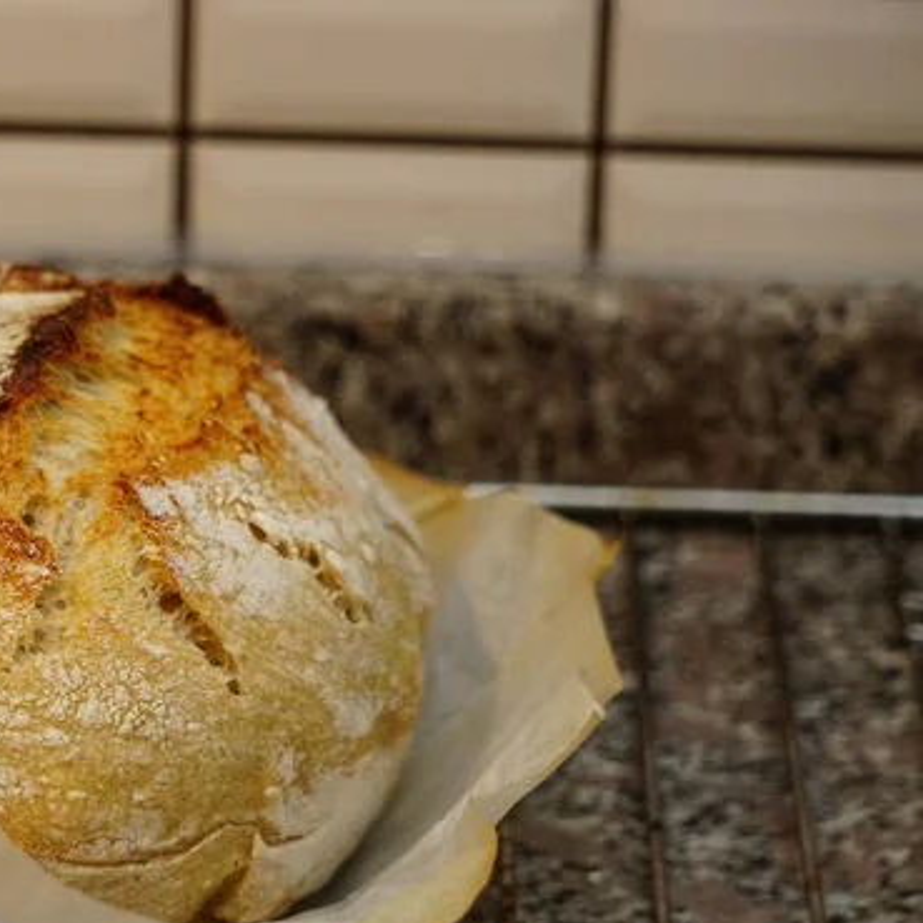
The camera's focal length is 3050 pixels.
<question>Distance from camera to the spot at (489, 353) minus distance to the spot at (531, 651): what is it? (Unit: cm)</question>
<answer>16.2 cm</answer>
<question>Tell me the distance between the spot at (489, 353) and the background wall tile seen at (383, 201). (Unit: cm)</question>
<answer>6.8 cm</answer>
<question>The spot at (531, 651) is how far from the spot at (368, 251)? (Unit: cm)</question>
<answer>23.0 cm</answer>
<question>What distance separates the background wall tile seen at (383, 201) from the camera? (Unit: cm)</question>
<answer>103.2 cm</answer>
